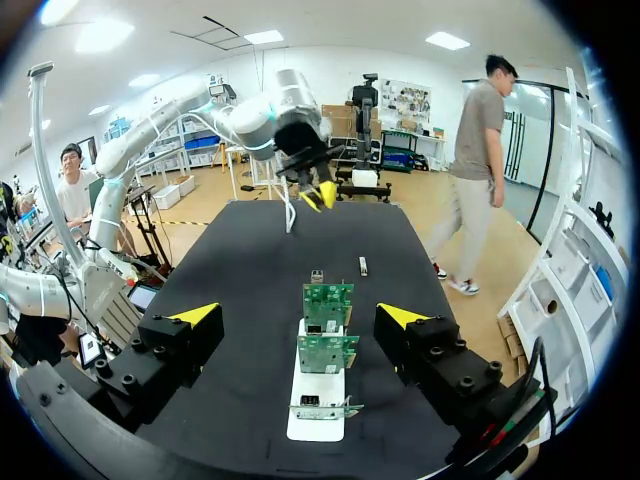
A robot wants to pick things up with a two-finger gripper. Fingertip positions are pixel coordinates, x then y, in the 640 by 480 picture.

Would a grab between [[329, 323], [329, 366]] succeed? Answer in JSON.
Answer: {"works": true}

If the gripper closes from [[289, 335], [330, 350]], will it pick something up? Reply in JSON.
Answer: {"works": false, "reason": "finger_hits_object"}

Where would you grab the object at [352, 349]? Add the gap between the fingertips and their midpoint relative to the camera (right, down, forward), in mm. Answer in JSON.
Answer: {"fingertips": [[292, 345], [361, 344]], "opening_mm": 77, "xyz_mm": [23, 125, 209]}

